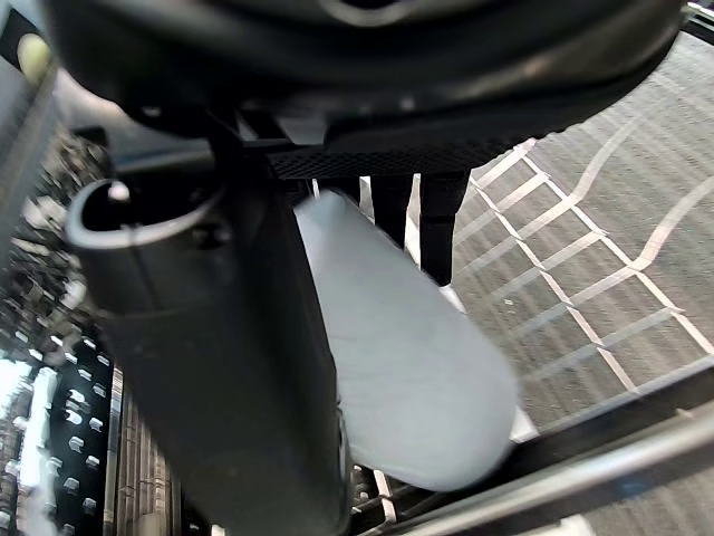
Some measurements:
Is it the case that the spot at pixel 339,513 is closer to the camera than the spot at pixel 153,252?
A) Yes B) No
B

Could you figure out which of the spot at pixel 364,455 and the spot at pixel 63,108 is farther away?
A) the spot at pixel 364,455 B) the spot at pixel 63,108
A

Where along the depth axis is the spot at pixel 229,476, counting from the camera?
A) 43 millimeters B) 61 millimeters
B

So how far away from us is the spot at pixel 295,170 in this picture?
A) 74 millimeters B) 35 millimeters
A

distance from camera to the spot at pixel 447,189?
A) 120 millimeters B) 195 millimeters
A

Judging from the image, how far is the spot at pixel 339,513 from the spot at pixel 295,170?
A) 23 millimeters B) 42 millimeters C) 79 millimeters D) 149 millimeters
C

